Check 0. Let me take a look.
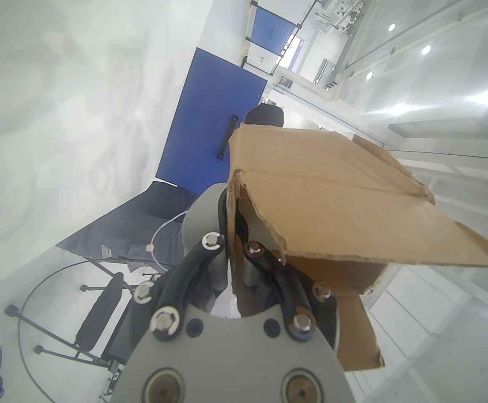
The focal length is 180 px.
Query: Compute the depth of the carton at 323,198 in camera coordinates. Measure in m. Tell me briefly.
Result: Depth: 0.09 meters.
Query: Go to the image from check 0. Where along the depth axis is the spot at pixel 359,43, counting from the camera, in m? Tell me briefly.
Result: Approximately 4.84 meters.
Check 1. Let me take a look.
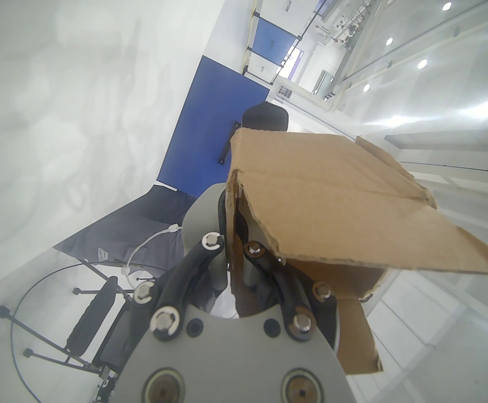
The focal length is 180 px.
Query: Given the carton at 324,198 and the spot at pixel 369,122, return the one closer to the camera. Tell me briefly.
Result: The carton at 324,198, it seems.
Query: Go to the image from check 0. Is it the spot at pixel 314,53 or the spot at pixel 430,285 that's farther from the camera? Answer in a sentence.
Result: It's the spot at pixel 314,53.
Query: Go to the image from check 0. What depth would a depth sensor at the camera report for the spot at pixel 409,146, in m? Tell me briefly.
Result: About 4.94 meters.
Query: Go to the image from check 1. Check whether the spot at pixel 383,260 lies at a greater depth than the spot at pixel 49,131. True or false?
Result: false
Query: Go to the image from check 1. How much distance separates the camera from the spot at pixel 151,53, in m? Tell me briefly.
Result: Close to 0.23 meters.
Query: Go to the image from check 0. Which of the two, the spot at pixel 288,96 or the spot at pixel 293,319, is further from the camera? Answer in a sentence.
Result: The spot at pixel 288,96 is the farther one.
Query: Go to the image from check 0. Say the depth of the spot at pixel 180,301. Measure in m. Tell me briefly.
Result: Depth: 0.07 meters.
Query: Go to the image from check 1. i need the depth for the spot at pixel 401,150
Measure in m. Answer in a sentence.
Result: Its depth is about 5.12 meters.
